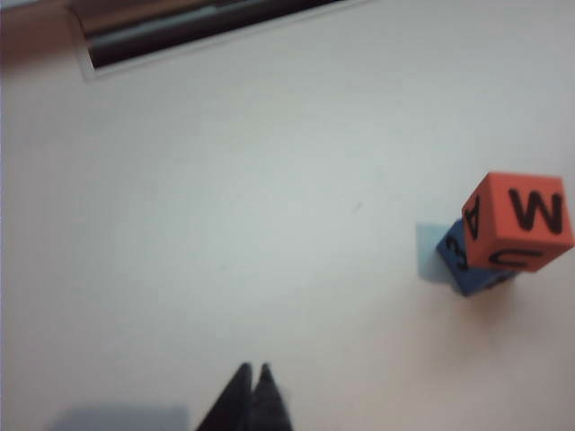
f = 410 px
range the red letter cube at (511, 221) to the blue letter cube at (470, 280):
0.080 metres
